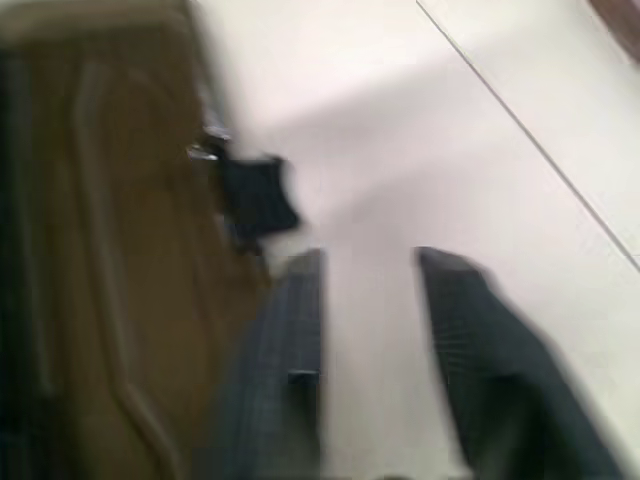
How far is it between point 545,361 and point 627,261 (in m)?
0.15

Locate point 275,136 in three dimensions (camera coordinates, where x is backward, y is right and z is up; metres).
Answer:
(-0.175, -0.018, 0.046)

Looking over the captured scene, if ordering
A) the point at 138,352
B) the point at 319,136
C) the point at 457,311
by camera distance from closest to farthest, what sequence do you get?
the point at 457,311 < the point at 138,352 < the point at 319,136

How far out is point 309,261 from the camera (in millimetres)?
87

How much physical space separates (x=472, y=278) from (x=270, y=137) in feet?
0.40

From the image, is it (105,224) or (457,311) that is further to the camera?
(105,224)

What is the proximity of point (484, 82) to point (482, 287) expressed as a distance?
0.17 metres

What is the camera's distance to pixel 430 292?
0.282 feet

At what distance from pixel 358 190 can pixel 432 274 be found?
8.7cm

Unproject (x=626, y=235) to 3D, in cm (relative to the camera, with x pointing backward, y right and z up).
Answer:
(-18.0, 14.4, 0.2)

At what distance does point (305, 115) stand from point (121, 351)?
0.13 metres

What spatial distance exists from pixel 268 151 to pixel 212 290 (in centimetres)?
7.4

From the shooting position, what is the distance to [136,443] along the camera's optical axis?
103 millimetres

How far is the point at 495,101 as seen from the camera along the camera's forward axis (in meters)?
0.20

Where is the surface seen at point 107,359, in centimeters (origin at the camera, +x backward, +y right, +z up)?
(-11.0, -5.9, -3.4)

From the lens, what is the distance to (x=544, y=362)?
0.205 ft

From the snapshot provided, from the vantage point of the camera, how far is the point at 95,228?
124 millimetres

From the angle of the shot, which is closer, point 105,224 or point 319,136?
point 105,224

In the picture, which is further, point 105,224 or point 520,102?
point 520,102

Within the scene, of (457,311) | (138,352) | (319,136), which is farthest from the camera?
(319,136)

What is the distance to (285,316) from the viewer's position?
0.227 feet

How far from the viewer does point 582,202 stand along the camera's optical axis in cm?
18.6

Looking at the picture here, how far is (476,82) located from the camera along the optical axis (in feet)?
0.68
